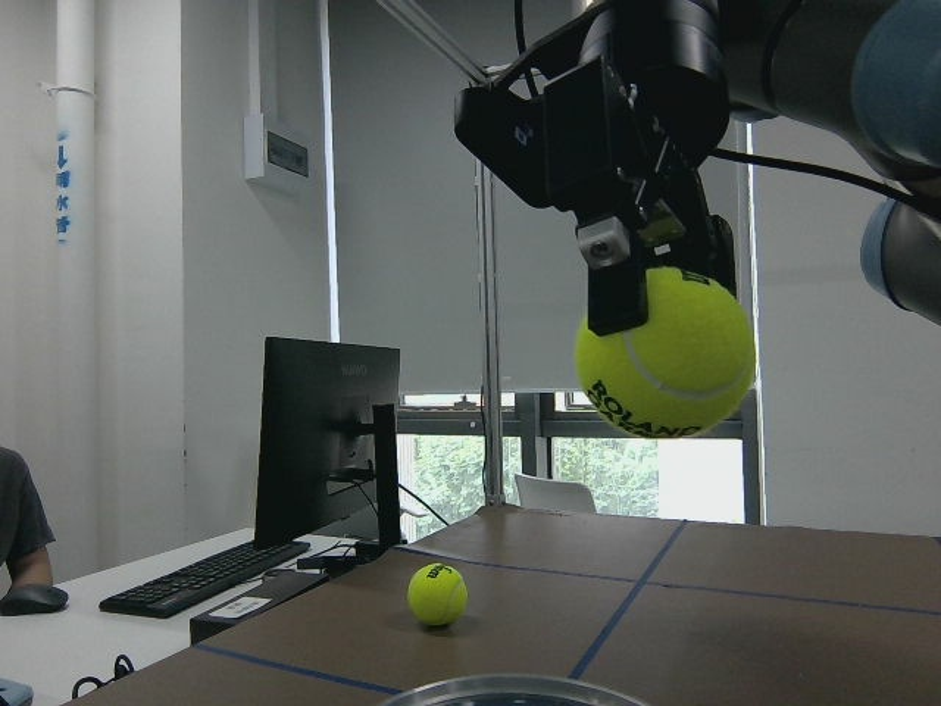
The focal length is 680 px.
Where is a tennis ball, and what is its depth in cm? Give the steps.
Location: (665, 378)
Edge pixels: (600, 411), (738, 304)
Apparent span = sqrt((738 - 600)**2 + (411 - 304)**2) = 175 px
True span ~ 6.5 cm
Distance = focal length * true span / apparent span = 680 * 6.5 / 175 = 25.3 cm
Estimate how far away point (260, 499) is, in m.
0.993
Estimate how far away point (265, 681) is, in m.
0.644
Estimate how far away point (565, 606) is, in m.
0.830
